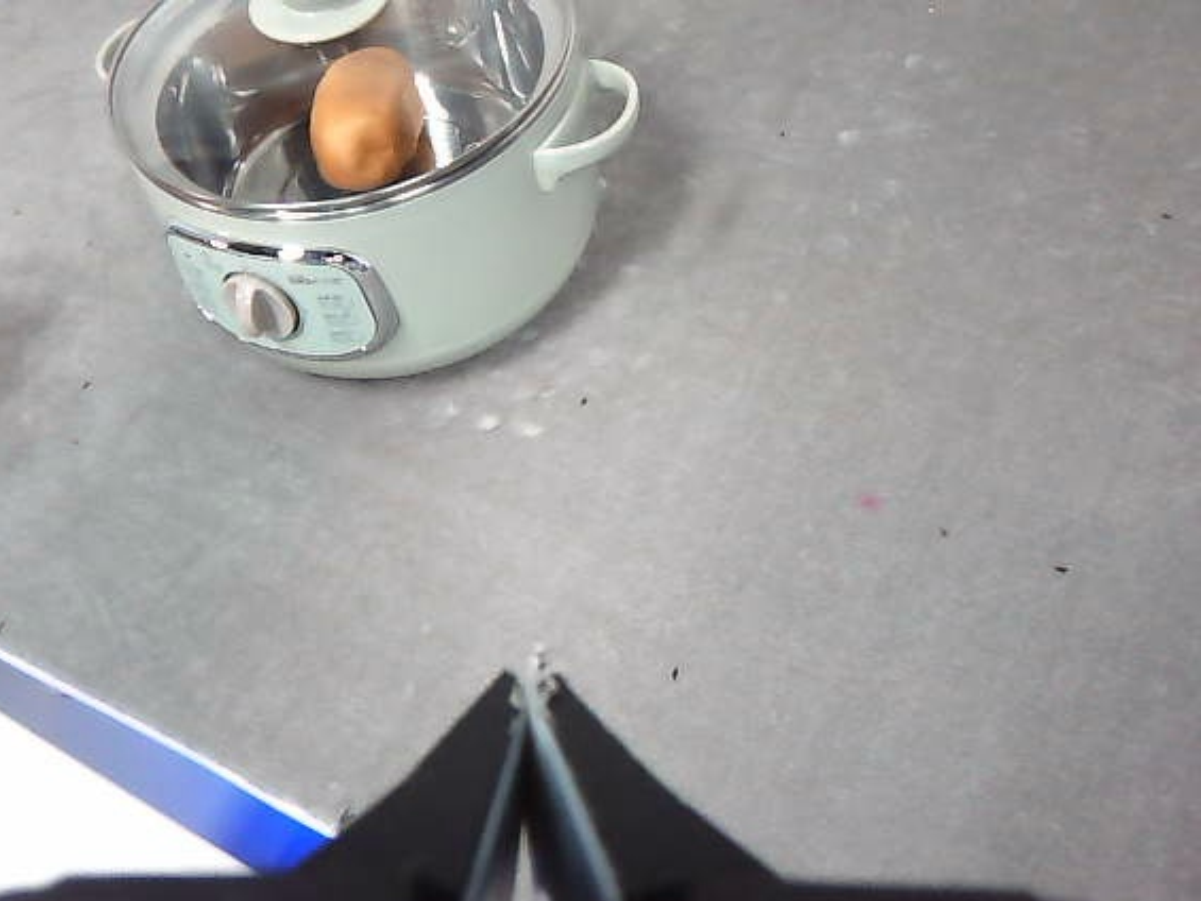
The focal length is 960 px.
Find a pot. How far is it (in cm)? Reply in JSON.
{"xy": [375, 236], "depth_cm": 44.1}
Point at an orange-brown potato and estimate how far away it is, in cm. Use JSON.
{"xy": [366, 117], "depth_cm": 51.5}
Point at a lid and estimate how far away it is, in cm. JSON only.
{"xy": [447, 64], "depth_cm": 56.1}
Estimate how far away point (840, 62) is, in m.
0.635
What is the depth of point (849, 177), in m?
0.583
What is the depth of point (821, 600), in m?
0.452
